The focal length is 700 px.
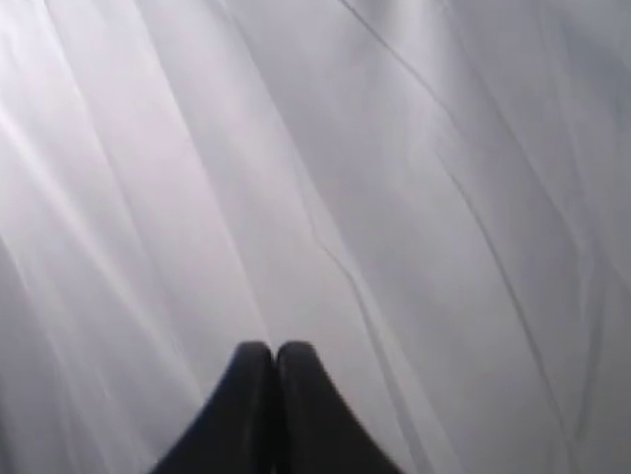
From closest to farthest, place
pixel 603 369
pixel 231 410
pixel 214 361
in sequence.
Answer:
pixel 231 410 < pixel 603 369 < pixel 214 361

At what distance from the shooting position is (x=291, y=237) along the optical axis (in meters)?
0.875

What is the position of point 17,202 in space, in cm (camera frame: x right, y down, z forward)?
(-40.9, -4.7, 93.7)

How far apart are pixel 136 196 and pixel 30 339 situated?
0.247 m

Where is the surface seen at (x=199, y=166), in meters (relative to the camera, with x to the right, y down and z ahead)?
(-0.151, -0.091, 0.897)

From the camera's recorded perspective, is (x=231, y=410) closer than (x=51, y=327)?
Yes

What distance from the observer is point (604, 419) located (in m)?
0.818

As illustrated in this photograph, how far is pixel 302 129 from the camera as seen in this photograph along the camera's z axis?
2.896 ft

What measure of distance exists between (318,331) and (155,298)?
217 mm

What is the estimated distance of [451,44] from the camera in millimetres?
869

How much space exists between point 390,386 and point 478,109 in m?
0.350

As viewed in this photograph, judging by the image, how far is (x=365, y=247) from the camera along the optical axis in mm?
863

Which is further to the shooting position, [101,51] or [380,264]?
[101,51]

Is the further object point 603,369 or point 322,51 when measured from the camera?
point 322,51

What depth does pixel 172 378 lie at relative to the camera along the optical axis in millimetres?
898

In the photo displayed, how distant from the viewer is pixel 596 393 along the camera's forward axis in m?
0.821

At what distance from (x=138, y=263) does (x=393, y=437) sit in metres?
0.386

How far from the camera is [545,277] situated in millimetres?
837

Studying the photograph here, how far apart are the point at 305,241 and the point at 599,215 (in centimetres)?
34.2

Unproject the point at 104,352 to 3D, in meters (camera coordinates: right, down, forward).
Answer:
(-0.280, 0.153, 0.918)

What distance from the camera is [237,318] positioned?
0.881 metres

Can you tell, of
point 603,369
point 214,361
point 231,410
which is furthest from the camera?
point 214,361

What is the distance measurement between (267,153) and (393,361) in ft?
0.981
